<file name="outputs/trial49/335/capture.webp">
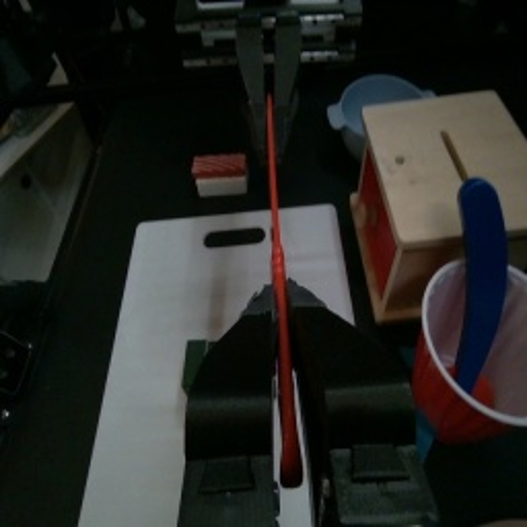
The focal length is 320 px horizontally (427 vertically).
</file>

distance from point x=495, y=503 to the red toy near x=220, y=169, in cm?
Estimated: 39.9cm.
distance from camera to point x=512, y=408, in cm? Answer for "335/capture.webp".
Its depth is about 25.1cm.
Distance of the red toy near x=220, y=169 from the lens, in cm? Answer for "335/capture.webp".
Roughly 44.7cm.
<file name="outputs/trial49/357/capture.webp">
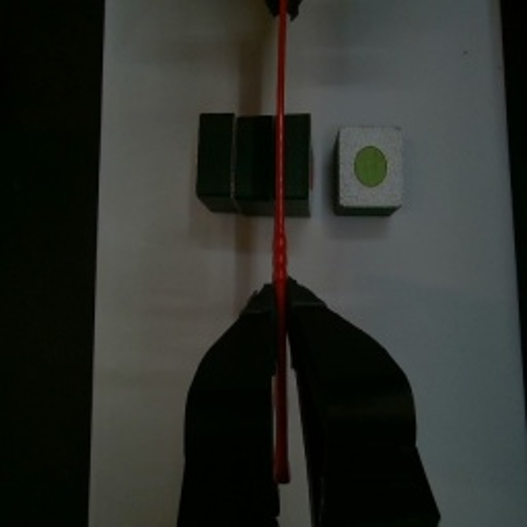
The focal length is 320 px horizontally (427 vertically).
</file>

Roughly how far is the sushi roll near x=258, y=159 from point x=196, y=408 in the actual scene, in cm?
Around 13.2cm, point to point.
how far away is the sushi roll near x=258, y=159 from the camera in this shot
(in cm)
The sushi roll near x=258, y=159 sits about 18.4cm away.
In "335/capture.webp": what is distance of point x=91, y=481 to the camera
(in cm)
The depth is 29.9cm.
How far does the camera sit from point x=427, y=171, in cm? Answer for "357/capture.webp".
I'd estimate 20.7cm.
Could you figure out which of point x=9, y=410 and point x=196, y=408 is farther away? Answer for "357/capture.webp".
Point x=9, y=410 is deeper.
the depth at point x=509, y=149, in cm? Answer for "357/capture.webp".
Estimated at 20.3cm.
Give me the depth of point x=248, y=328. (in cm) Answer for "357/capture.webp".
About 9.8cm.
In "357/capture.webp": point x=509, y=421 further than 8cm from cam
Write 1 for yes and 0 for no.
1
